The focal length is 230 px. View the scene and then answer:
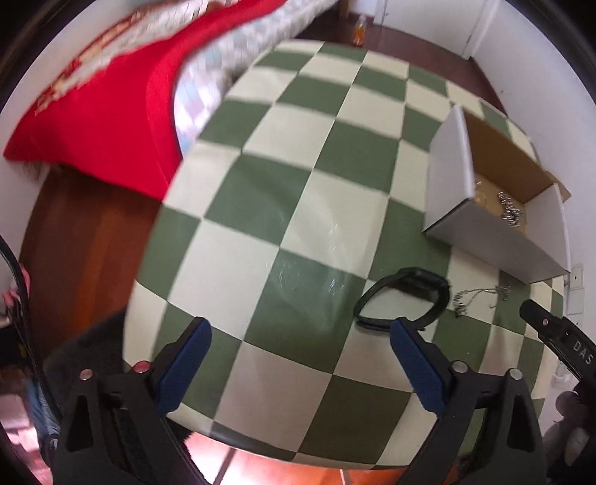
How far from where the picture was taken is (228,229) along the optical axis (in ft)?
0.62

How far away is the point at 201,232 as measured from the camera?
0.621ft

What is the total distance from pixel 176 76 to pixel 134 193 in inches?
26.72

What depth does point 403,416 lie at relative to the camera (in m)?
0.15

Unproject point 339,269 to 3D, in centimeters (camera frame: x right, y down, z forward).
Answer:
(3.2, 1.3, 18.1)

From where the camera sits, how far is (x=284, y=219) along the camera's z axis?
0.630 feet

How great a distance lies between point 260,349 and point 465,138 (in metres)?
0.24

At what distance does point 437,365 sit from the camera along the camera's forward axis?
69 mm

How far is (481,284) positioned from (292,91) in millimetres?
309

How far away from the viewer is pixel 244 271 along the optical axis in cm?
18.1

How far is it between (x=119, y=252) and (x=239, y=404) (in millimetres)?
798

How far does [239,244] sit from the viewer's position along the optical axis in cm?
18.6

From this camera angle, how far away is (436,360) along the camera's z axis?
7.2 centimetres

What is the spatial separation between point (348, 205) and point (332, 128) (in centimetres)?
9.6

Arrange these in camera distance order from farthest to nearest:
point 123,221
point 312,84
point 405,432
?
point 123,221, point 312,84, point 405,432

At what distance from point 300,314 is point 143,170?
44.2 centimetres

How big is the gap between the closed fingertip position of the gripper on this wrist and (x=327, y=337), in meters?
0.05

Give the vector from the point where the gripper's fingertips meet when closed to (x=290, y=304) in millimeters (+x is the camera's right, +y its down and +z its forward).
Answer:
(-7, 5, 44)

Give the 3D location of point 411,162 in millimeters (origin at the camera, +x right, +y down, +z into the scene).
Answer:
(119, -96, 209)

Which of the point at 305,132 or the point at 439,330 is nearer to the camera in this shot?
the point at 439,330

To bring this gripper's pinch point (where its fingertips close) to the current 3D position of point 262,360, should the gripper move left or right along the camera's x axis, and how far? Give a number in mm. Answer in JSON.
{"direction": "left", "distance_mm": 29}

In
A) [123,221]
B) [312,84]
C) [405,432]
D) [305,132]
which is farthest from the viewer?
[123,221]

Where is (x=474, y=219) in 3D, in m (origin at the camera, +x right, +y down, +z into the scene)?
(0.133, -0.026, 0.135)

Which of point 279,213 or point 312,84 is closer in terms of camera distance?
point 279,213

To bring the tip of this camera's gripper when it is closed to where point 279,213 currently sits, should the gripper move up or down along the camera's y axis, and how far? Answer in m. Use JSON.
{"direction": "up", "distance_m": 0.069}

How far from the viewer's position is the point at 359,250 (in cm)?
18.5

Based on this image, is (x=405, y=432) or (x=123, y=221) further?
(x=123, y=221)
